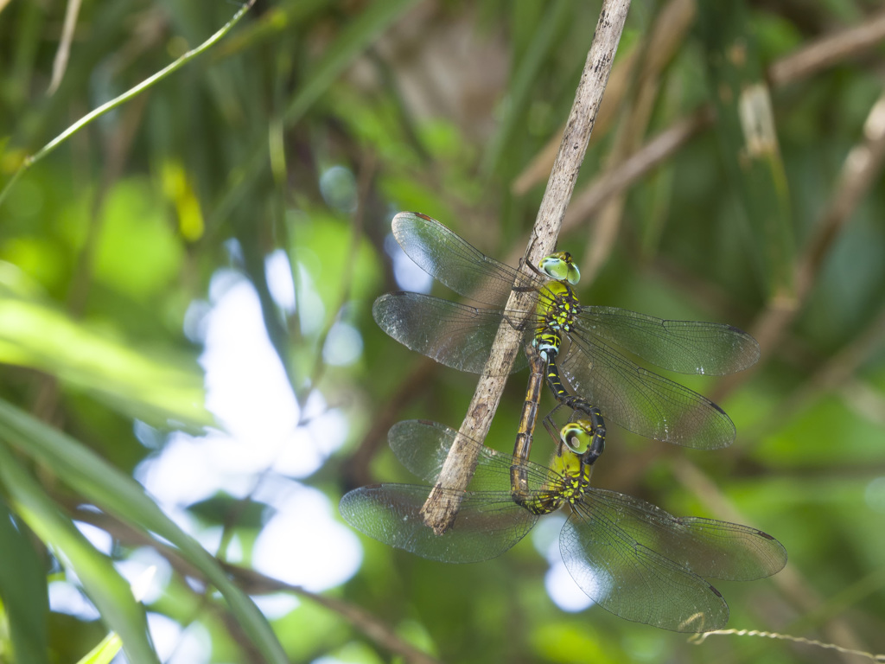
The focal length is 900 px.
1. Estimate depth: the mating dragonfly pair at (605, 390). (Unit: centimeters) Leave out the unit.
20.8
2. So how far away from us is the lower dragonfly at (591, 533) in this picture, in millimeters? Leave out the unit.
208
